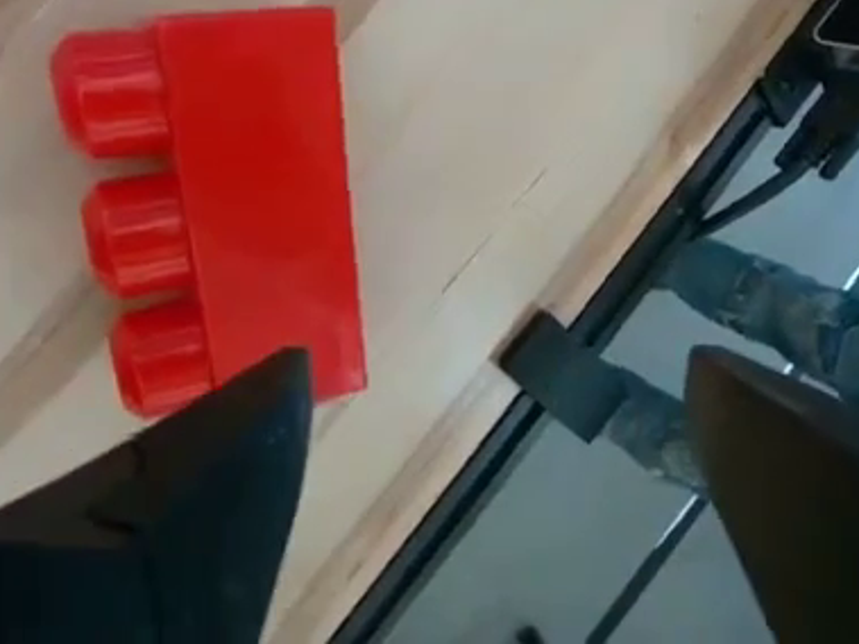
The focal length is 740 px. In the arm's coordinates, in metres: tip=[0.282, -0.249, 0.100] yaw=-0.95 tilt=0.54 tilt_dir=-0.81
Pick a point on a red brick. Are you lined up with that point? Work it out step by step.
Red brick: pixel (239, 193)
Going straight down, the gripper lands at: (322, 247)
Gap right in the picture ≈ -0.018 m
Gap up in the picture ≈ 0.016 m
Picture right, in the arm's axes = (cos(yaw), sin(yaw)) = (cos(-0.95), sin(-0.95)) = (0.582, -0.813)
Picture up, in the arm's axes = (-sin(yaw), cos(yaw)) = (0.813, 0.582)
Move = gap right × picture right + gap up × picture up = -0.018 × (0.582, -0.813) + 0.016 × (0.813, 0.582) = (0.003, 0.024) m
New position = tip + move = (0.282, -0.249) + (0.003, 0.024) = (0.285, -0.225) m
Length of the move = √(0.003² + 0.024²) = 0.024 m
Lined up (within 0.02 m)? 0.024 ≥ 0.02, so no
